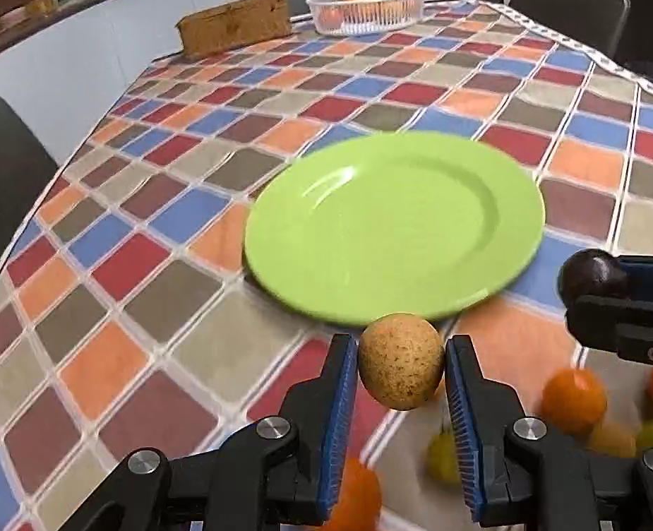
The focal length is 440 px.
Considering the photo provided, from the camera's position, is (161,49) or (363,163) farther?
(161,49)

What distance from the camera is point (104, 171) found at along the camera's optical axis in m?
0.526

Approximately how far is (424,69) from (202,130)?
0.322m

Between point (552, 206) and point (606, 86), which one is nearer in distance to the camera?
point (552, 206)

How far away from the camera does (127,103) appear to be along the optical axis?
2.468 ft

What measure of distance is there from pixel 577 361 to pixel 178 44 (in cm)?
205.4

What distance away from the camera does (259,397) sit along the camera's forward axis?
0.241 metres

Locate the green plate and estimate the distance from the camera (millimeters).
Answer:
[399,224], 317 millimeters

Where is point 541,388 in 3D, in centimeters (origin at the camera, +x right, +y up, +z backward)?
(11.1, -6.8, -20.4)

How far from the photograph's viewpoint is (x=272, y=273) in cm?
28.5

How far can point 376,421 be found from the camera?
21.5 cm

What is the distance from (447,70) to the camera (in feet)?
1.809

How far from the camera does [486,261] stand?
0.851 feet

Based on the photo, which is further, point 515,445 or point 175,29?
point 175,29

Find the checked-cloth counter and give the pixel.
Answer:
(554, 97)

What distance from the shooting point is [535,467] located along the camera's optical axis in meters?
0.069

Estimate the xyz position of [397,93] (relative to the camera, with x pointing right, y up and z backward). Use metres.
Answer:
(0.085, 0.216, -0.512)

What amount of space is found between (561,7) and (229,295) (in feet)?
2.581

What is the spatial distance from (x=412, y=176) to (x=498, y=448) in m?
0.304
